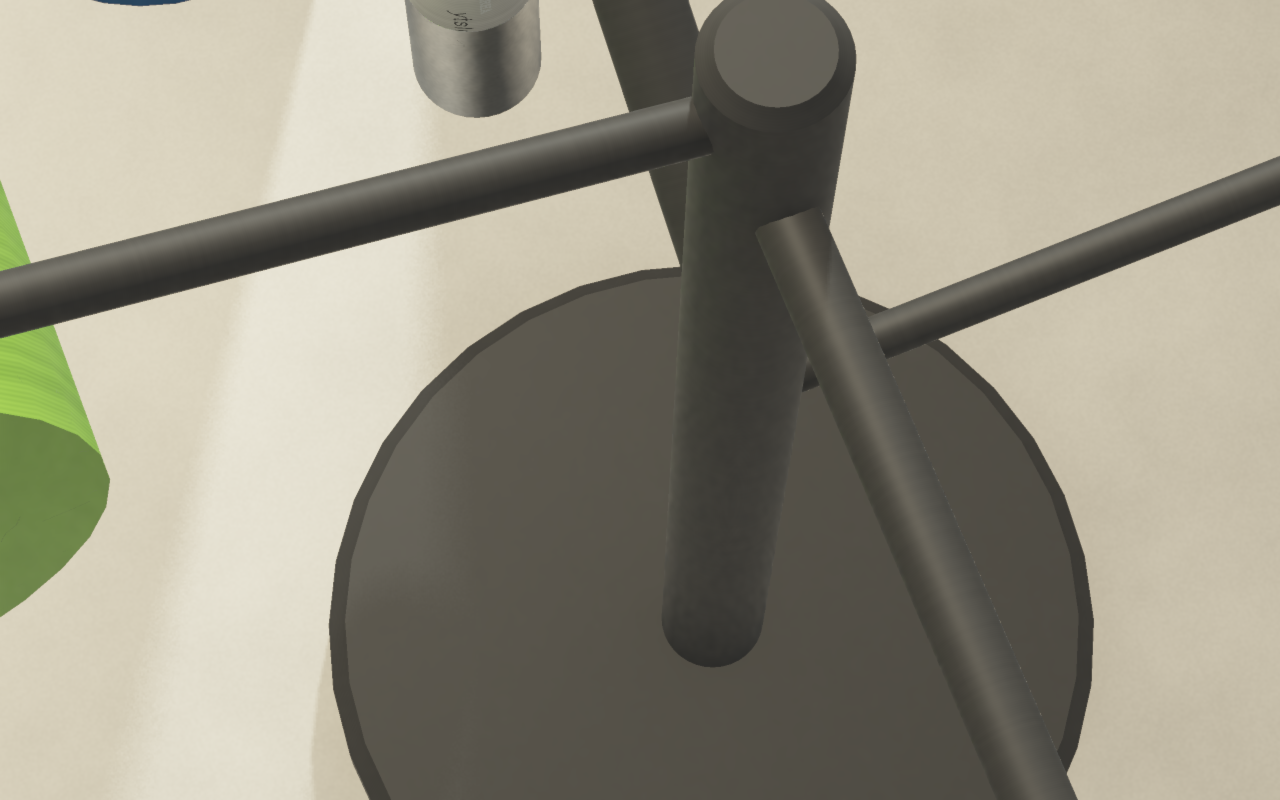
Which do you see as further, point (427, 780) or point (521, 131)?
point (521, 131)

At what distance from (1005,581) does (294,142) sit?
15.2 centimetres

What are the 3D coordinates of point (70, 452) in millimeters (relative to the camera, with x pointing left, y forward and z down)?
(66, 399, 6)

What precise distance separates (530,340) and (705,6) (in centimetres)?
7.8

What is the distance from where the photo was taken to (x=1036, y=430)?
607 millimetres

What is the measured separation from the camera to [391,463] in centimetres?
58.9

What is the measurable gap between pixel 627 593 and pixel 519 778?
0.120ft

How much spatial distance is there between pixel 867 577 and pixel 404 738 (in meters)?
0.083

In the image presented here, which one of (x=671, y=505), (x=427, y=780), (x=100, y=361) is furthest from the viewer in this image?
(x=100, y=361)

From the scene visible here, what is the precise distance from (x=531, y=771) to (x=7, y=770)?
0.297 feet

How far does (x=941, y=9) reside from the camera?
0.632m

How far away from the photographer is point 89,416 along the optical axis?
0.606 meters

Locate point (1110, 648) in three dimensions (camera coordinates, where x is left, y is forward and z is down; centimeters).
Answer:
(-8.1, 59.4, 4.3)

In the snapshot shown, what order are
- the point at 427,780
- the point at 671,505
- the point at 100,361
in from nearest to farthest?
the point at 671,505 < the point at 427,780 < the point at 100,361

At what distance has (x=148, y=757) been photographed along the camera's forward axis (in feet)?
1.925

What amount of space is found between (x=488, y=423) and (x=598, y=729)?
5.7 cm

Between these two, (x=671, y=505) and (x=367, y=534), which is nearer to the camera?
(x=671, y=505)

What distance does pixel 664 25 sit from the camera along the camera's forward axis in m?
0.430

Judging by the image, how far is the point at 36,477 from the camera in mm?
403

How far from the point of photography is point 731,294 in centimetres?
40.9

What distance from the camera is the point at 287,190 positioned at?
620 millimetres

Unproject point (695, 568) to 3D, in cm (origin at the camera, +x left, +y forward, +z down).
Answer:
(-0.8, 52.4, 2.6)

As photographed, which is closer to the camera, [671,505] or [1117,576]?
[671,505]
